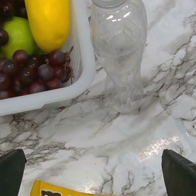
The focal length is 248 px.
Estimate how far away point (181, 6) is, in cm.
42.2
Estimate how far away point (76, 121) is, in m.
0.36
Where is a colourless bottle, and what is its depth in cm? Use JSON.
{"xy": [118, 40], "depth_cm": 21.4}
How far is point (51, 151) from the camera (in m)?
0.34
